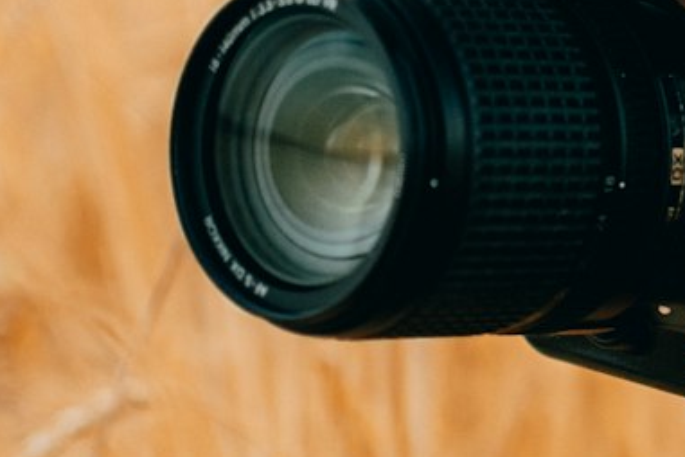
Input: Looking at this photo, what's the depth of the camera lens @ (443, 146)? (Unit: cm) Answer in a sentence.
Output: Measured from the camera, the camera lens @ (443, 146) is 63.5 cm away.
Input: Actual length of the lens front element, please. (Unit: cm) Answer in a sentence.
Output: From one end to the other, the lens front element is roughly 5.9 cm.
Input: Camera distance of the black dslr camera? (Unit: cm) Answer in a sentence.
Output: Seen from the camera, the black dslr camera lies at a depth of 66.9 cm.
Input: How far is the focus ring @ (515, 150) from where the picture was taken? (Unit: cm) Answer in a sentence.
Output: In camera coordinates, the focus ring @ (515, 150) has a depth of 64.8 cm.
